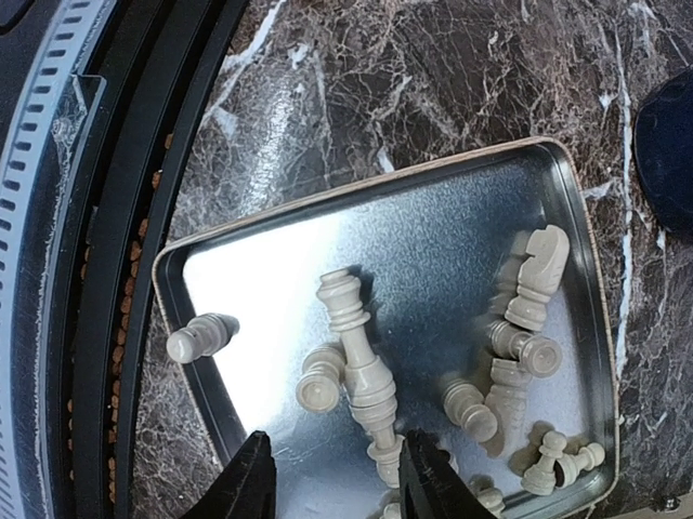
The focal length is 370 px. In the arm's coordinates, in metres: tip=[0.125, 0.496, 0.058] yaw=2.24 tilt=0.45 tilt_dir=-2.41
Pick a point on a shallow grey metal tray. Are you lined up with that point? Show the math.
Shallow grey metal tray: at (429, 229)
Where the gripper would land: (341, 407)
Offset right in the picture ≈ 0.033 m
Offset up in the picture ≈ 0.063 m
Picture right, in the arm's axes = (cos(yaw), sin(yaw)) = (cos(2.24), sin(2.24)) = (-0.620, 0.784)
Picture up, in the arm's axes = (-sin(yaw), cos(yaw)) = (-0.784, -0.620)
Move = offset right × picture right + offset up × picture up = 0.033 × (-0.620, 0.784) + 0.063 × (-0.784, -0.620) = (-0.070, -0.013) m
Goal = tip + move = (0.125, 0.496) + (-0.070, -0.013) = (0.055, 0.483) m
Distance to move = √((-0.070)² + (-0.013)²) = 0.071 m
Lined up (within 0.02 m)? 0.071 ≥ 0.02, so no
